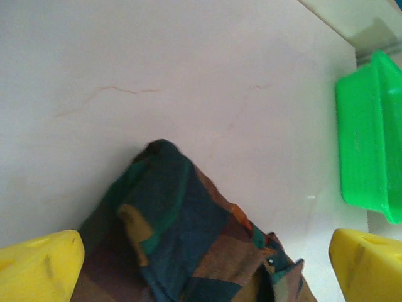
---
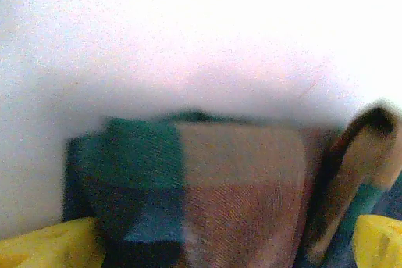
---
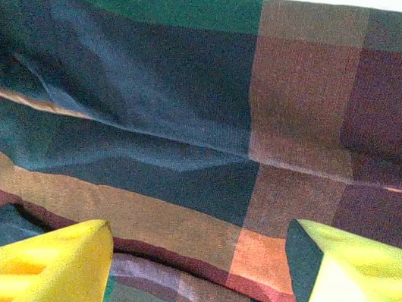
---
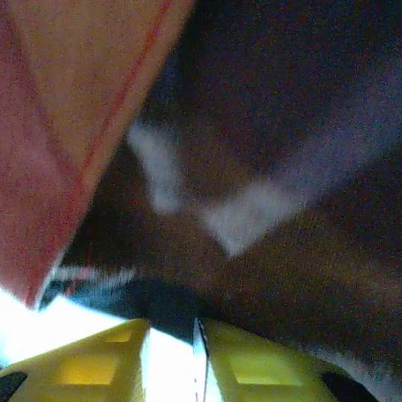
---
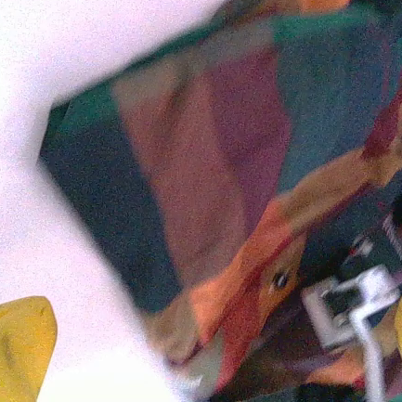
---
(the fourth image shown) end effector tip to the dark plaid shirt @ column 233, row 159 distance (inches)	2.1
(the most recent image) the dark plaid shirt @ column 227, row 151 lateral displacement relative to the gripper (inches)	right: 0.1
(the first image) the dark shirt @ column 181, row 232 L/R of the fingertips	left
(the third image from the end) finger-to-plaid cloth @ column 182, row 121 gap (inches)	3.8
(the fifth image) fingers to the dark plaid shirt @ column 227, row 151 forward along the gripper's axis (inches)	4.7
